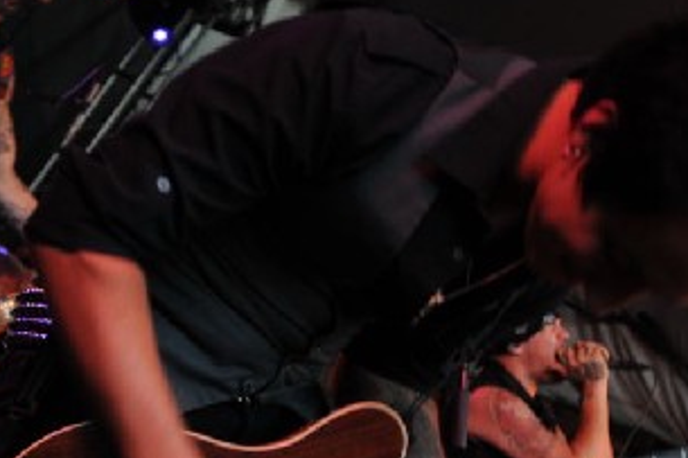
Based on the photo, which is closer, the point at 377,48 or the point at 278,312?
the point at 377,48

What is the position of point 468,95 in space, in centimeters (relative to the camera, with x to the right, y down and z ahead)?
(21, -23, 170)

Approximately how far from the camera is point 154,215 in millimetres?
1461

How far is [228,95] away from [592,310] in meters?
0.84

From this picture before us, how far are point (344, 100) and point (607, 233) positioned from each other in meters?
0.46

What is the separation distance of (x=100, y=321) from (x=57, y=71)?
5.87 meters

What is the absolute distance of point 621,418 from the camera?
7.40m

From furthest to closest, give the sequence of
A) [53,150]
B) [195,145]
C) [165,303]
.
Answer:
[53,150] → [165,303] → [195,145]

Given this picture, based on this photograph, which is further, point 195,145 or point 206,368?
point 206,368

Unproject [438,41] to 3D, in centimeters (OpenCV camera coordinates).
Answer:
(16, -32, 170)

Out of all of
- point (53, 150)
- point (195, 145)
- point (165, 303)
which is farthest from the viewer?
point (53, 150)

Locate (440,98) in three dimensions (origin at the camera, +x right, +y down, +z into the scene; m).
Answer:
(0.16, -0.22, 1.68)

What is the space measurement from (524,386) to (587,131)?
3.09 meters

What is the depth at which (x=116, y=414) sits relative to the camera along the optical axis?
149 cm

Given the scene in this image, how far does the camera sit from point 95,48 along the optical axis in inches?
281

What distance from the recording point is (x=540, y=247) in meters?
1.70

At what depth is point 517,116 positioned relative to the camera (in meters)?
1.72

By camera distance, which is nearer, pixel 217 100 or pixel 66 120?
pixel 217 100

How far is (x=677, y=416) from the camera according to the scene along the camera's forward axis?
698cm

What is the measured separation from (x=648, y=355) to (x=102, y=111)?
426 centimetres

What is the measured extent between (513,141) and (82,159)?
2.35 ft

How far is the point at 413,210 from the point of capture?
1.71 m

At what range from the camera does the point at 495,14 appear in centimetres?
606
